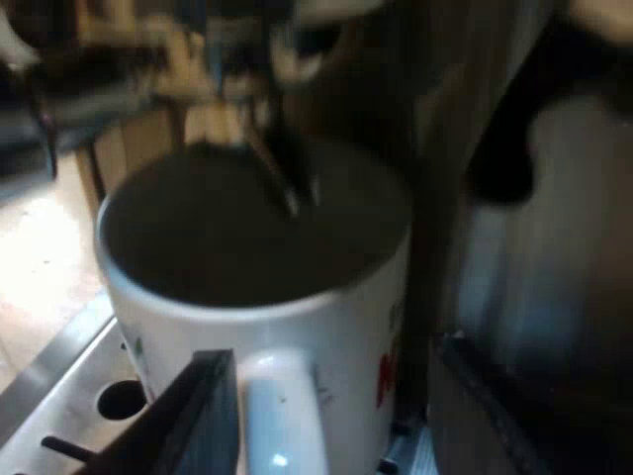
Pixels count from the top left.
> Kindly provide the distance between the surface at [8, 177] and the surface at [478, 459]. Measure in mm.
Around 93 mm.
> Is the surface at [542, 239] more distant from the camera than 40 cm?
No.
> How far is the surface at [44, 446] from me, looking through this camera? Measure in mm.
Around 216 mm.
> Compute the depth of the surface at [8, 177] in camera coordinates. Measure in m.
Around 0.109 m.
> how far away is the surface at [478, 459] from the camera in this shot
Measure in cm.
Around 9.5 cm.
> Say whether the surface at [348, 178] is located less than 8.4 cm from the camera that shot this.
No.
